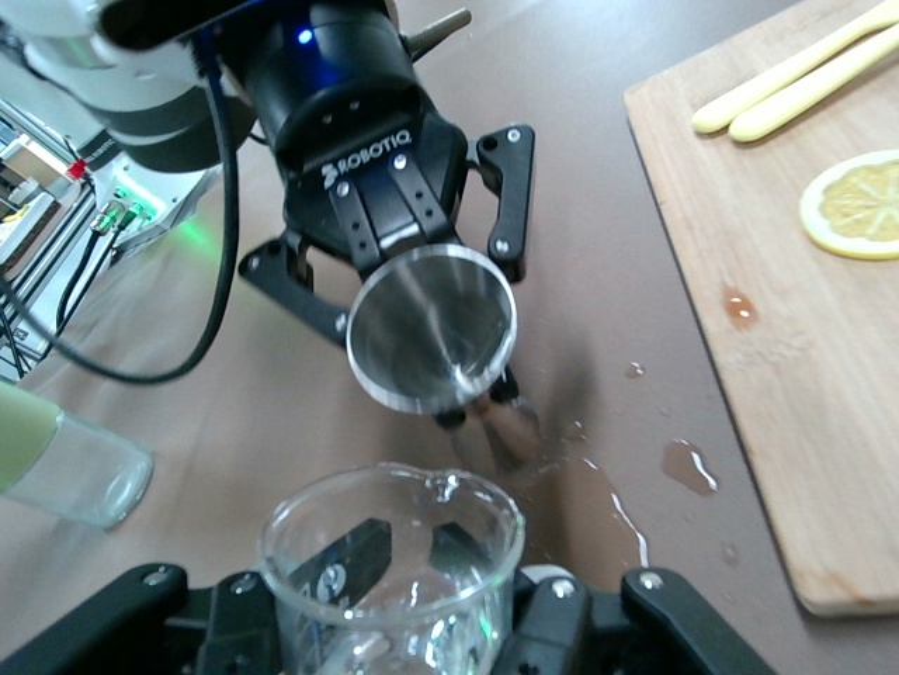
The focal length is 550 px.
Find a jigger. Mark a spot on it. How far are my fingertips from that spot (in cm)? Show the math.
Where the fingertips would meet: pixel (417, 538), depth ~ 16.4 cm
Jigger: pixel (429, 328), depth ~ 18.0 cm
Forward = object depth - fingertip depth = 18.0 - 16.4 = 1.6 cm
Right of the fingertips ~ 0.3 cm
Down from the fingertips ~ -6.4 cm
Straight-line distance = sqrt(forward**2 + right**2 + down**2) = sqrt(1.6**2 + 0.3**2 + (-6.4)**2) = 6.6 cm
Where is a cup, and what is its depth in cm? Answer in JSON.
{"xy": [395, 564], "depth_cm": 14.1}
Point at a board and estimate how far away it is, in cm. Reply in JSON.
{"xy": [801, 423], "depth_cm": 19.7}
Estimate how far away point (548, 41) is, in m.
0.526
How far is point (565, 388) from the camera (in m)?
0.284
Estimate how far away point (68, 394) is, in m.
0.673
